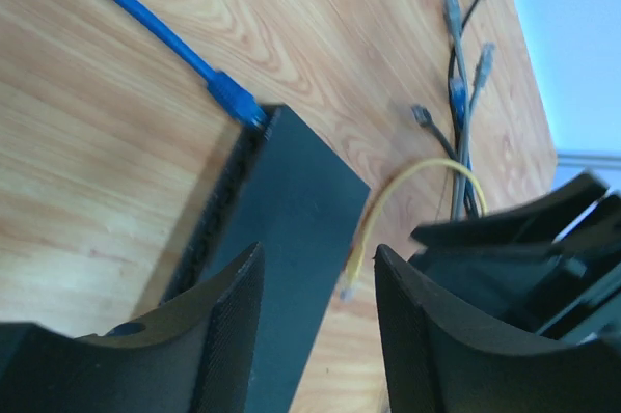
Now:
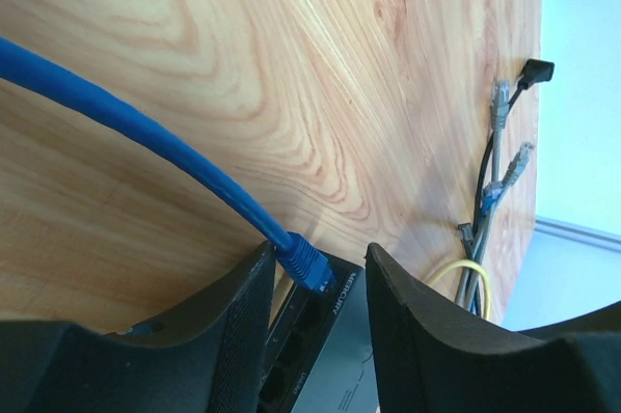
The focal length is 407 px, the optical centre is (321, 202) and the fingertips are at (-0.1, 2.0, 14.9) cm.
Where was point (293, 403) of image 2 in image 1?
[238, 202]
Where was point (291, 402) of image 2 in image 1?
[236, 201]
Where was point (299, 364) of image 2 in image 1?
[242, 177]
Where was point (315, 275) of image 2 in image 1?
[244, 107]
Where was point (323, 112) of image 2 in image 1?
out of view
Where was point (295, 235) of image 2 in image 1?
[220, 71]
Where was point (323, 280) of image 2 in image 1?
[254, 114]
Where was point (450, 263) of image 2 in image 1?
[426, 158]
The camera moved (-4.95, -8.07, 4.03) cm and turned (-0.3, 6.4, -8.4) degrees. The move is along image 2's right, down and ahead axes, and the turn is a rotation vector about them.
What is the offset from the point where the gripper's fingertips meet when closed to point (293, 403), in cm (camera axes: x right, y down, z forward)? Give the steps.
Same point in image 1: (238, 202)
Lens distortion: small
Corrected for the turn = (238, 202) rotated by (0.3, -6.4, 8.4) degrees = (191, 184)
Shift in y = 184 - 403 = -219 px
Pixels from centre = 184 - 202 = -18 px
Depth = (focal length * move down - pixels from centre * move ahead) / shift = (407 * (-8.07) - (-18) * 4.03) / (-219) = (-3284.49 - (-72.54)) / (-219) = -3211.95 / (-219) = 14.7 cm
Right of the camera = (x - centre x) * depth / focal length = (293 - 321) * 14.7 / 407 = -1.0 cm
Down from the camera = (y - centre y) * depth / focal length = (403 - 202) * 14.7 / 407 = 7.3 cm
Offset = (right, down, depth) - fingertips = (-1.0, 7.3, 14.7) - (-0.1, 2.0, 14.9) = (-0.9, 5.3, -0.2) cm
Would the fingertips close on that exact spot? no
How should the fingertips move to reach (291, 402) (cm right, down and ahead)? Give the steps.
Same point in image 1: (236, 201)
Lens distortion: small
Corrected for the turn = (236, 201) rotated by (0.3, -6.4, 8.4) degrees = (189, 183)
Shift in y = 183 - 402 = -219 px
Pixels from centre = 183 - 202 = -19 px
Depth = (focal length * move down - pixels from centre * move ahead) / shift = (407 * (-8.07) - (-19) * 4.03) / (-219) = (-3284.49 - (-76.57)) / (-219) = -3207.92 / (-219) = 14.6 cm
Right of the camera = (x - centre x) * depth / focal length = (291 - 321) * 14.6 / 407 = -1.1 cm
Down from the camera = (y - centre y) * depth / focal length = (402 - 202) * 14.6 / 407 = 7.2 cm
Offset = (right, down, depth) - fingertips = (-1.1, 7.2, 14.6) - (-0.1, 2.0, 14.9) = (-1.0, 5.2, -0.3) cm
Would the fingertips close on that exact spot? no
